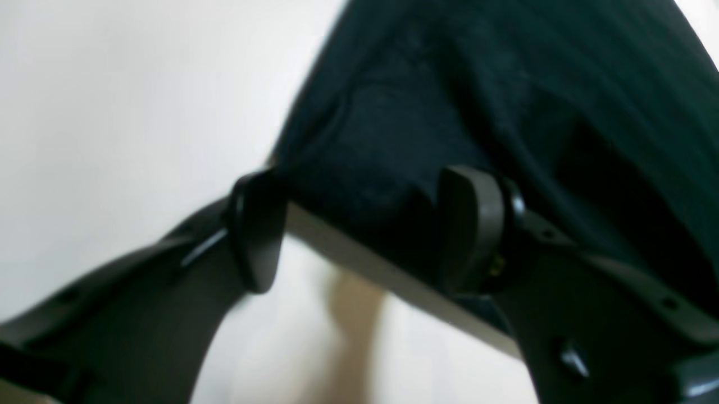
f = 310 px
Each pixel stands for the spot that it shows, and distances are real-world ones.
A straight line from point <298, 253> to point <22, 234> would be 9 cm long.
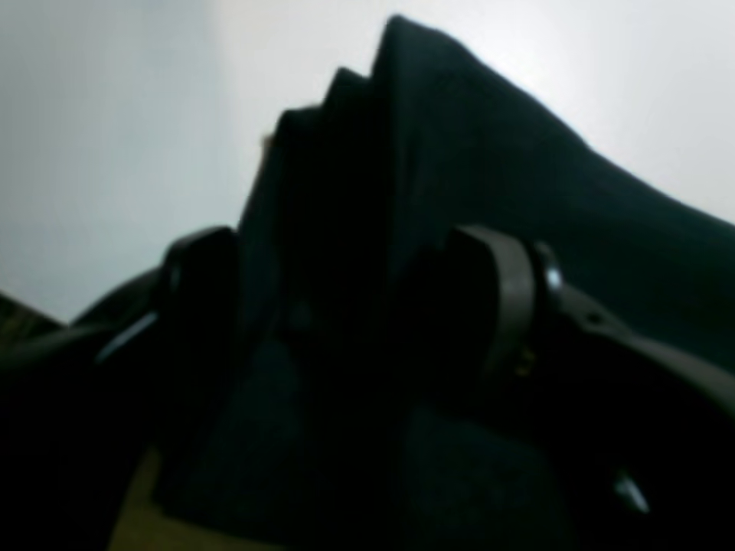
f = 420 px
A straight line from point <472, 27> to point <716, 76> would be 10 cm long.
